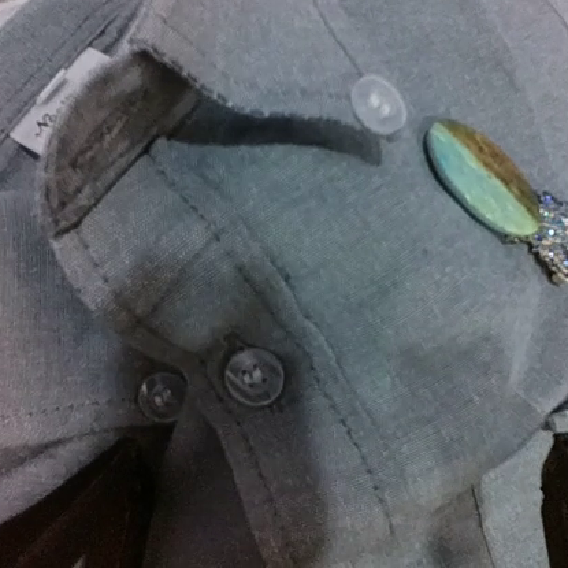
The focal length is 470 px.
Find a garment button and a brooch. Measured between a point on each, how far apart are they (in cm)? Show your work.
Garment button: pixel (253, 372), depth: about 8.9 cm
Brooch: pixel (478, 174), depth: about 12.6 cm
Offset across the image: about 7.1 cm
Depth offset = 12.6 - 8.9 = 3.7 cm
Distance = sqrt(offset across the image^2 + depth offset^2) = sqrt(7.1^2 + 3.7^2) = 8.0 cm
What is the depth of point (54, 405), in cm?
8.0
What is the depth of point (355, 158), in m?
0.112
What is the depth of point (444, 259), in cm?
11.7
